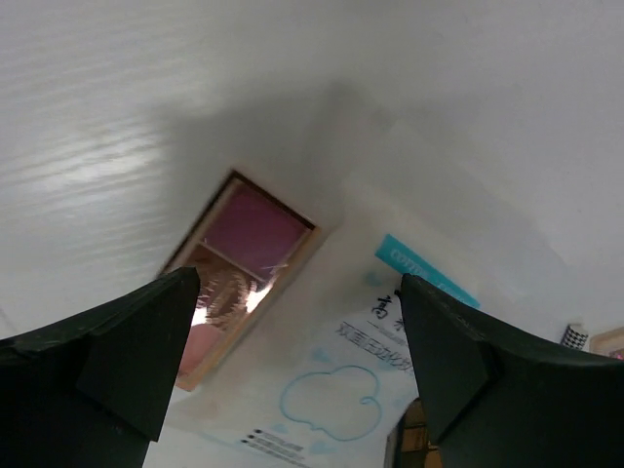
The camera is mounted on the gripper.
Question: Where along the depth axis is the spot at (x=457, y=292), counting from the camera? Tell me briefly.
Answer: Looks like 0.161 m.

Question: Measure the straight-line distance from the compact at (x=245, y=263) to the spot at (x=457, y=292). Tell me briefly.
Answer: It comes to 0.092 m.

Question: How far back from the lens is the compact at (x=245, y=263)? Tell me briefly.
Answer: Somewhere near 0.169 m.

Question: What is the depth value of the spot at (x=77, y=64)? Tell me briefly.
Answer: Depth: 0.138 m.

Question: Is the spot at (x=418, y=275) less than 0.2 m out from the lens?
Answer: yes

